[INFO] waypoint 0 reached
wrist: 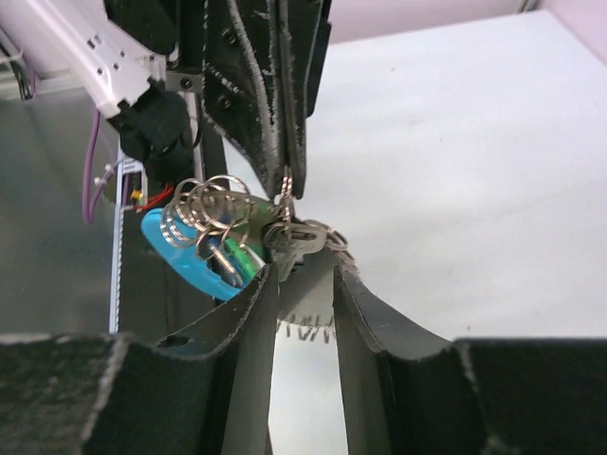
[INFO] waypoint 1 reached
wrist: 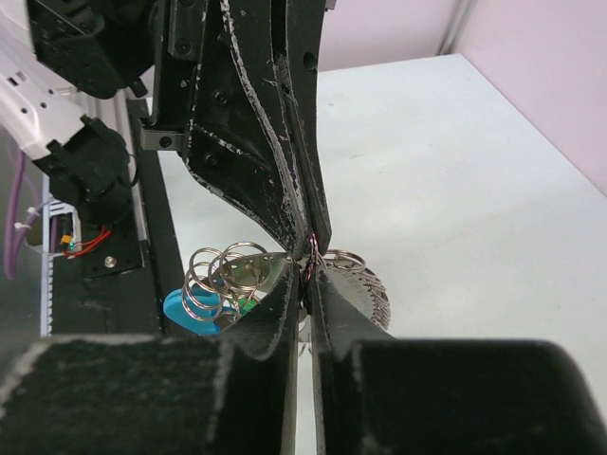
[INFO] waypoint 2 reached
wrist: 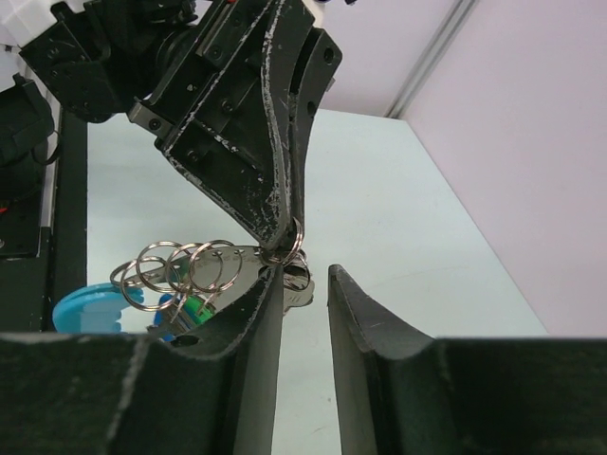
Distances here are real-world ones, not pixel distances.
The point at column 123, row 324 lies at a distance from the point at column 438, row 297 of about 458 mm.
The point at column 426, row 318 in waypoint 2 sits 561 mm from the camera.
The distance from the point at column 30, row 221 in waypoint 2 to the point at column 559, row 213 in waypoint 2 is 776 mm.
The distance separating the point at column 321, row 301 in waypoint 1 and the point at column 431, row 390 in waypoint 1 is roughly 74 mm.
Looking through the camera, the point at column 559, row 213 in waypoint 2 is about 625 mm away.
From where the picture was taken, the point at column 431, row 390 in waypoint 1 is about 32 mm away.
